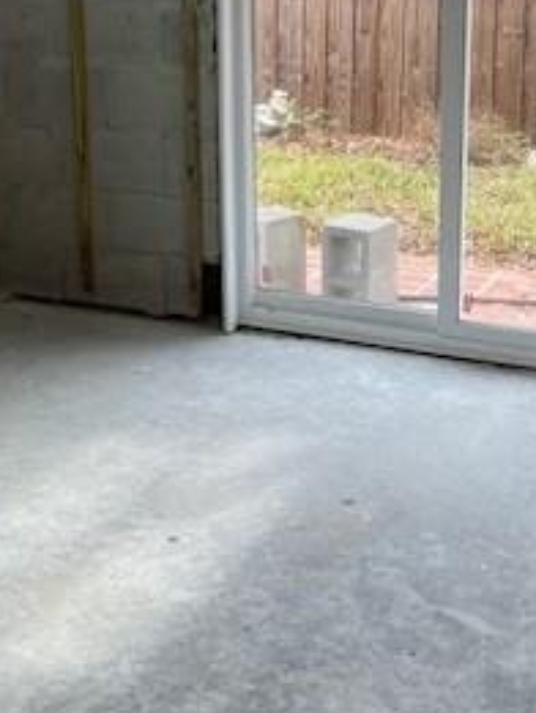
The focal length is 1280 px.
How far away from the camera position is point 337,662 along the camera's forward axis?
275cm

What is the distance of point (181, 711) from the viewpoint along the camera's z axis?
102 inches

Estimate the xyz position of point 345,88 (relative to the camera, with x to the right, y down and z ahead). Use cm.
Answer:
(27, -92, 433)

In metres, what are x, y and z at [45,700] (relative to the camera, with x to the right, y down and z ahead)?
(-0.44, 0.68, 2.64)

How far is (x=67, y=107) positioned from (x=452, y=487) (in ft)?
7.14

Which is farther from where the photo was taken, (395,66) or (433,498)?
(395,66)

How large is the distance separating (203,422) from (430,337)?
0.96 metres

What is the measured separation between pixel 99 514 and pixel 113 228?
1.69 meters

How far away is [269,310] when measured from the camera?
4710 millimetres

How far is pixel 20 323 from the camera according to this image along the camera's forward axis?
479 centimetres

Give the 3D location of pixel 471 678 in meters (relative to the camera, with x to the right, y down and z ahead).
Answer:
(0.42, 0.65, 2.69)

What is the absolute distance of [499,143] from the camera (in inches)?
164

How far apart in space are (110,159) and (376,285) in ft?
3.59

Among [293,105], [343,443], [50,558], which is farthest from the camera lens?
[293,105]

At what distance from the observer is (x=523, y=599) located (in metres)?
2.96

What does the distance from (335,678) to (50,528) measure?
0.96 meters

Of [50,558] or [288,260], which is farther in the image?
[288,260]

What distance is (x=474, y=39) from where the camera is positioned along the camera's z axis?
13.3ft

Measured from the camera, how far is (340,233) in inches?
179

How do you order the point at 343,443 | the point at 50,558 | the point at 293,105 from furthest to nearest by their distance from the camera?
the point at 293,105
the point at 343,443
the point at 50,558

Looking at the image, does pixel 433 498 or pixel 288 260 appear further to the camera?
pixel 288 260

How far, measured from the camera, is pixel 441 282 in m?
4.38

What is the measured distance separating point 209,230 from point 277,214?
0.85ft
